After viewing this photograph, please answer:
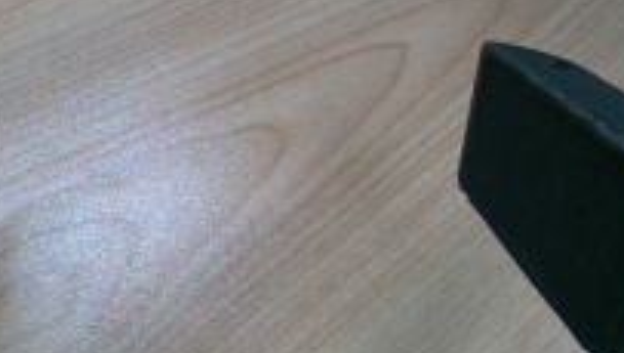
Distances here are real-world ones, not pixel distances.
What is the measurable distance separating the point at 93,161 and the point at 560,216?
81mm

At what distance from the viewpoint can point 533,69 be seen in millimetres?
97

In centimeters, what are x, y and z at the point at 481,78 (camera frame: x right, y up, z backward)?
(2.5, 1.5, -10.6)

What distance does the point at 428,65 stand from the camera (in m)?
0.160

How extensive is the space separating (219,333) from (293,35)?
0.070 m

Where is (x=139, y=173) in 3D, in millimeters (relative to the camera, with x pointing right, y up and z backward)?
(-34, 0, -128)

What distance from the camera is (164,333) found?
117 mm

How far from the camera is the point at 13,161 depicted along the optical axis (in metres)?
0.121

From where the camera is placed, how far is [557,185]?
0.303 ft

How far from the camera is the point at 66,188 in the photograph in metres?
0.122

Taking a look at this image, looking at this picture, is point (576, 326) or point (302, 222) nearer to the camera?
point (576, 326)

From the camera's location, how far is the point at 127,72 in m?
0.136

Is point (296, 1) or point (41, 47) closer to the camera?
point (41, 47)

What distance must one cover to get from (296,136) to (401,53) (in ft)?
0.118

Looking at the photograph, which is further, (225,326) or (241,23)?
(241,23)

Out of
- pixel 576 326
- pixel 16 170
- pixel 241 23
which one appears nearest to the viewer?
pixel 576 326

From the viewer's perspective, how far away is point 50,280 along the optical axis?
114mm

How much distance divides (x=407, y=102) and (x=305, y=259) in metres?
0.045

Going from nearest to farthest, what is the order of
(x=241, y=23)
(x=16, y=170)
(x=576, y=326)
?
(x=576, y=326), (x=16, y=170), (x=241, y=23)

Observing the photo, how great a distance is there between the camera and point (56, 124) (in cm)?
12.6

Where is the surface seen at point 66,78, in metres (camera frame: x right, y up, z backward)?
(-0.051, 0.020, -0.131)

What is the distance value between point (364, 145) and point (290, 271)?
0.033 metres
